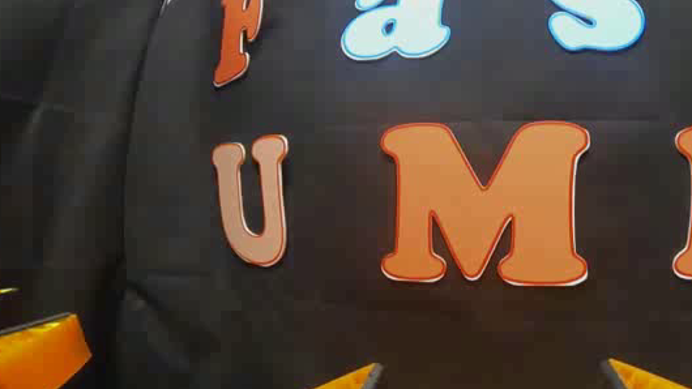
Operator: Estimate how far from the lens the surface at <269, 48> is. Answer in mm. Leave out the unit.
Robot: 972
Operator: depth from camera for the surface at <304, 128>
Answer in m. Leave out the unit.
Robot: 0.887
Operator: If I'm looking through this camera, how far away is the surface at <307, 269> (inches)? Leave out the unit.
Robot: 33.5
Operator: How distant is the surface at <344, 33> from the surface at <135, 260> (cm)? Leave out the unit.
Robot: 87.4
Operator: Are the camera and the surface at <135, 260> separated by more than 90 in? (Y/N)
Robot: N
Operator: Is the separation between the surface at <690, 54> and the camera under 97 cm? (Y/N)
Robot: Y
